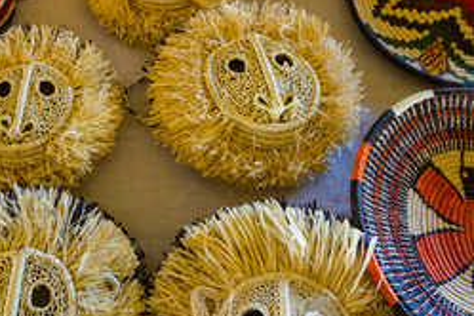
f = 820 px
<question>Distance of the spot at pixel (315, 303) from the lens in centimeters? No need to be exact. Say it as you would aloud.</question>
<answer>fifty-five centimetres</answer>
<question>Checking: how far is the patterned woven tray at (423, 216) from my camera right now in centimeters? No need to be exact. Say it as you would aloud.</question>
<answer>sixty-four centimetres</answer>
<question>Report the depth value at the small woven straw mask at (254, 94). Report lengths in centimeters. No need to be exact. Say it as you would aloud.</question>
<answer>sixty-three centimetres</answer>
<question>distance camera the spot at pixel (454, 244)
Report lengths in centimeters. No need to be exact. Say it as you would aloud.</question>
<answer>sixty-four centimetres</answer>
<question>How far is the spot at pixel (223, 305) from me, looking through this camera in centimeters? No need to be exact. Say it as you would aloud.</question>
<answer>fifty-five centimetres</answer>
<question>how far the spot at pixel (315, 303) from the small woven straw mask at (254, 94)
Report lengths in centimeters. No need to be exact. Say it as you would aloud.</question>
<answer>seventeen centimetres</answer>
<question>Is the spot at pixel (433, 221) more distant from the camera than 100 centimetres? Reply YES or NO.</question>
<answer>NO</answer>
